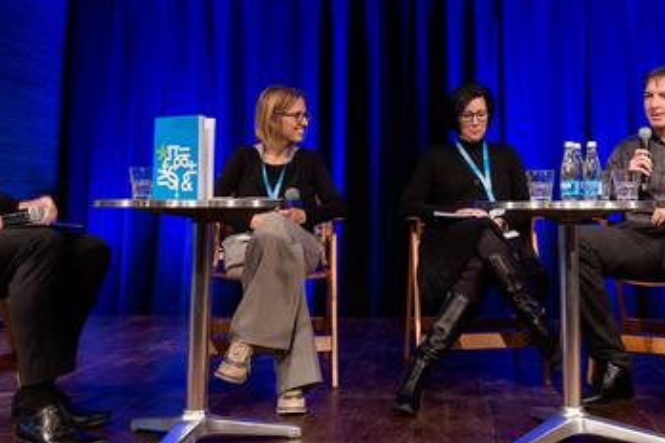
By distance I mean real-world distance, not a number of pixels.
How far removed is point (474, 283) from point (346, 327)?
2.33 meters

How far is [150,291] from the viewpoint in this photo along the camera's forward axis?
5.57 m

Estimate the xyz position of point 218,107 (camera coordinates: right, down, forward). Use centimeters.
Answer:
(-85, -87, 546)

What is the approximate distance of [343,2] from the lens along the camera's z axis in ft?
17.5

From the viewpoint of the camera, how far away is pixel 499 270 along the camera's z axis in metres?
2.59

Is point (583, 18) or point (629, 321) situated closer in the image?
point (629, 321)

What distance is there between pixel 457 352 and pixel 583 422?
190 cm

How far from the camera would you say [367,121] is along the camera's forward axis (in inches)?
211

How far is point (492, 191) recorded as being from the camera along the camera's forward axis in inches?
130

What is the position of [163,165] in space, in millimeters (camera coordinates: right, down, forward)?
(-473, -165, 2071)

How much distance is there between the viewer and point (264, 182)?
320 cm

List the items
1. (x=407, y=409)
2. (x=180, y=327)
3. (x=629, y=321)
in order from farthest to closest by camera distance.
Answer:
(x=180, y=327) > (x=629, y=321) > (x=407, y=409)

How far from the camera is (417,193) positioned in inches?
130

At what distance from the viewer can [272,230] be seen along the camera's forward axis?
2.60 m

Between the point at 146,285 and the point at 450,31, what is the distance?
2.98 m

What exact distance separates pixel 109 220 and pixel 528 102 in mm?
3268

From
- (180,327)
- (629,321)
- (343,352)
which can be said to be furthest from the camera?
(180,327)

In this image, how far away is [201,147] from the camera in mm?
2030

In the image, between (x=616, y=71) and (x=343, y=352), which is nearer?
(x=343, y=352)

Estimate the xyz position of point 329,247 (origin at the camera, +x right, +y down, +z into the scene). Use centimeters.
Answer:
(-1, 11, 327)

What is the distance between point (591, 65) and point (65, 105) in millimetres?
4057

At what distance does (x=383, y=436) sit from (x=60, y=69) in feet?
14.4
